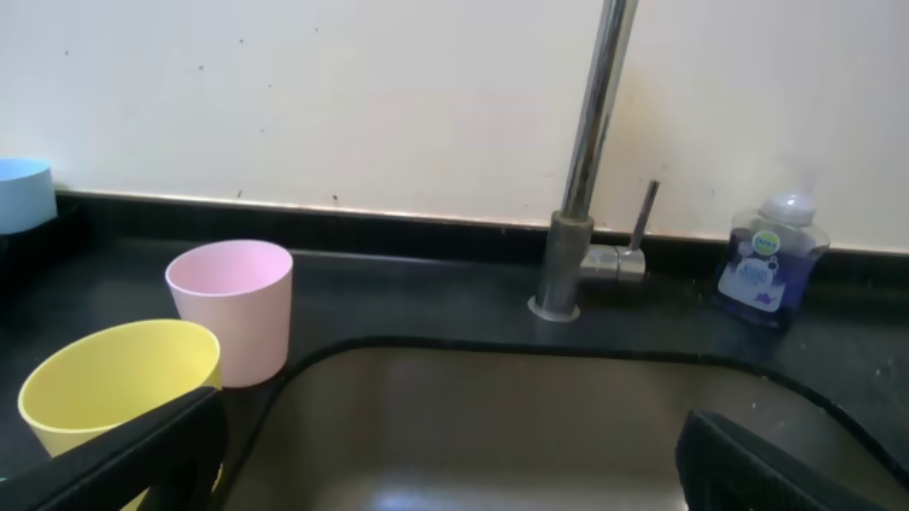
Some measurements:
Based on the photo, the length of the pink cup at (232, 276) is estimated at 10 cm.
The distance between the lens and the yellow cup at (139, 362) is 25 cm.
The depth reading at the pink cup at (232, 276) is 34 cm.
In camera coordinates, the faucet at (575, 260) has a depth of 40 cm.
